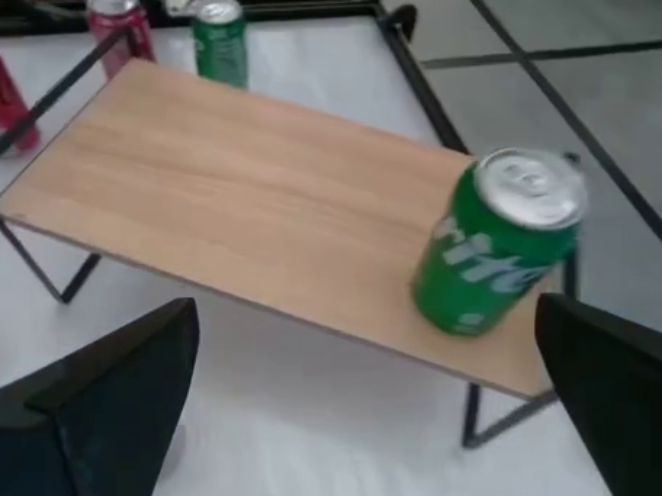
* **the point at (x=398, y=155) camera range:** 40.6 centimetres
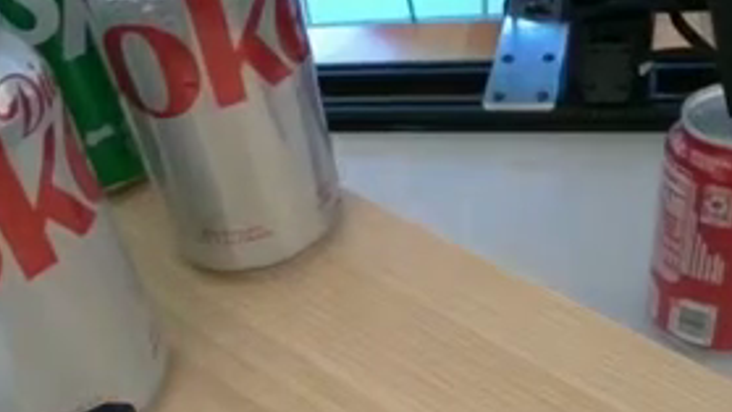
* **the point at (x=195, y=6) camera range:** 24.2 centimetres
